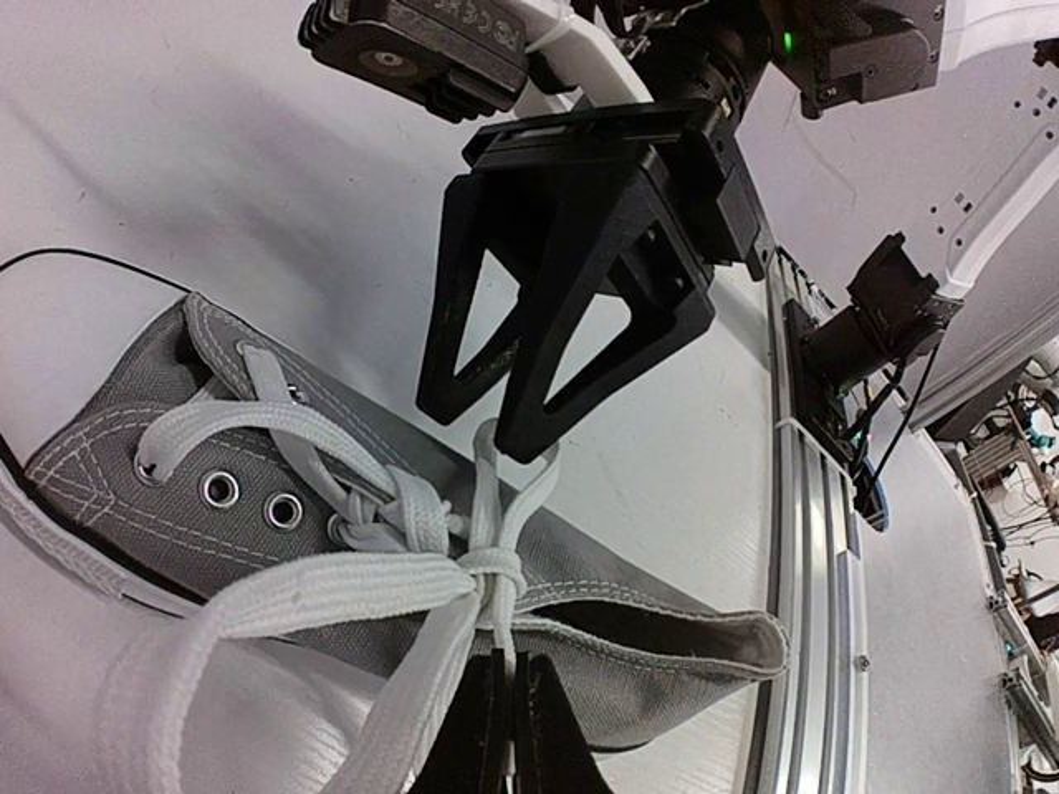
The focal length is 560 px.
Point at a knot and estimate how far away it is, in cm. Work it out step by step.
Pixel: (493, 561)
Edges: (468, 551), (524, 578)
Size in the image = √((524 - 468)² + (578 - 551)²) = 62 px
Physical size ≈ 1.3 cm
Distance = focal length · physical size / size in the image = 560 · 1.3 / 62 = 11.7 cm
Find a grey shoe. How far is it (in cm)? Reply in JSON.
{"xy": [108, 346], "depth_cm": 11.1}
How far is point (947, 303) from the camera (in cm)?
34.7
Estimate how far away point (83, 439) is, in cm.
9.8
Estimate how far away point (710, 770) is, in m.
0.19
